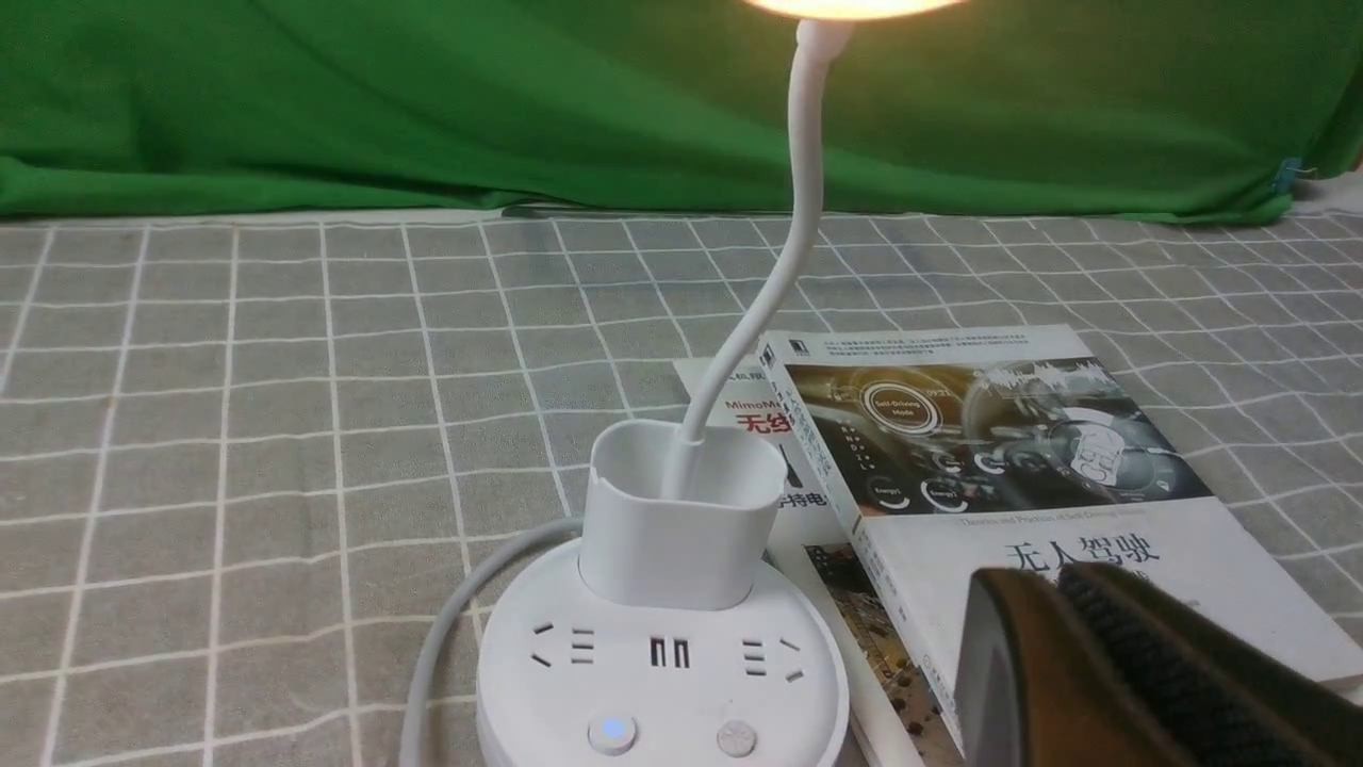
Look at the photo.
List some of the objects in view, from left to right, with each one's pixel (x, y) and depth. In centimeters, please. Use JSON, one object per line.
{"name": "white desk lamp", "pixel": [660, 635], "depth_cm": 35.0}
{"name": "magazine", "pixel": [897, 720], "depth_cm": 36.5}
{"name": "white paperback book", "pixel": [941, 457], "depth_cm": 44.4}
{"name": "green cloth", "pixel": [1147, 109], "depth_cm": 73.0}

